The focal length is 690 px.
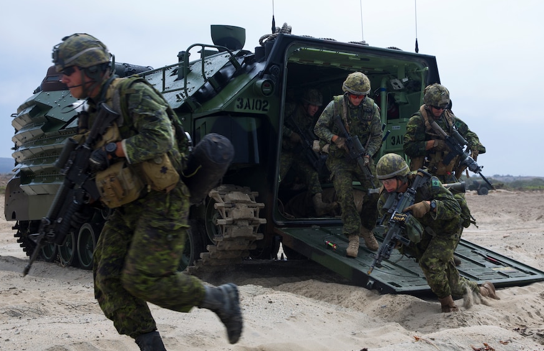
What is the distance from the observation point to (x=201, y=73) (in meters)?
7.90

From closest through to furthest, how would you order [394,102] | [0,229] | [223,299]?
[223,299], [394,102], [0,229]

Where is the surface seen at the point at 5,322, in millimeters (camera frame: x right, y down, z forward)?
(-1960, 1079, 5149)

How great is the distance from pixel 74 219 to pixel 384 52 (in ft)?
16.0

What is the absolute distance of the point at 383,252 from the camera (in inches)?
224

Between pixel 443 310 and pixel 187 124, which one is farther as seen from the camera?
pixel 187 124

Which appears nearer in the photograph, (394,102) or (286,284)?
(286,284)

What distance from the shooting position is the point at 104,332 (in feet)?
15.0

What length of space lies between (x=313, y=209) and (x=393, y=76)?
1.94m

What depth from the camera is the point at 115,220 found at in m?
3.87

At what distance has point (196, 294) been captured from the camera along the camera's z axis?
362 centimetres

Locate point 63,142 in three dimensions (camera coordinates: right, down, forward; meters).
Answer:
(-2.60, -0.42, 8.70)

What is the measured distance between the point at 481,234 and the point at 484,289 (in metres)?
7.69

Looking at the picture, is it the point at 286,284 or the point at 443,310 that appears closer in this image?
the point at 443,310

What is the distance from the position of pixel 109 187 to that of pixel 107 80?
2.04ft

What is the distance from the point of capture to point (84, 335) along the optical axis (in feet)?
14.4

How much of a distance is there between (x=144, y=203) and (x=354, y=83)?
12.1 feet

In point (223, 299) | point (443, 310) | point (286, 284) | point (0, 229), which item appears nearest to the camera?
point (223, 299)

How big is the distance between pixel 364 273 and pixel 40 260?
6.32 meters

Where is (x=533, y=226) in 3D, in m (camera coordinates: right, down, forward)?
(5.82, 1.13, 15.24)

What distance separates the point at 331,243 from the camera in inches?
270

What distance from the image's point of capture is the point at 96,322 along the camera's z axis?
5026 millimetres

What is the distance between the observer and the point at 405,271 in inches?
255
